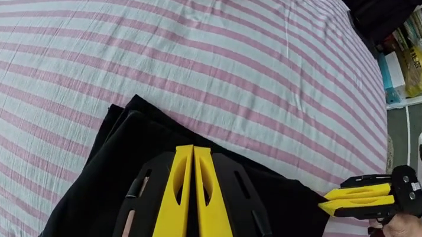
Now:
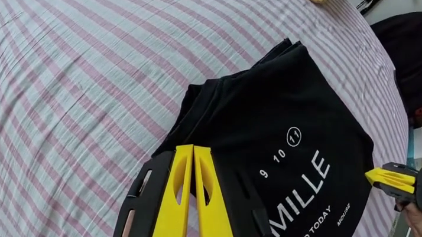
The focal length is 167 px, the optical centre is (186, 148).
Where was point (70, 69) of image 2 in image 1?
out of view
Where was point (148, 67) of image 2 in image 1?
[11, 228]
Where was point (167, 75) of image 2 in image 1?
[23, 232]
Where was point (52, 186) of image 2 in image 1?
out of view
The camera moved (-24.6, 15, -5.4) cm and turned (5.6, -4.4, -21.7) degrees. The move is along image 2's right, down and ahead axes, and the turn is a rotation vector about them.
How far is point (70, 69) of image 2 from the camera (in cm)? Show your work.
In image 1: out of view, so can't triangulate
Depth by eye: about 20.8 cm
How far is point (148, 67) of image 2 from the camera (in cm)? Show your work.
In image 1: (11, 228)
Lens distortion: too large to triangulate
Depth by eye: about 22.1 cm
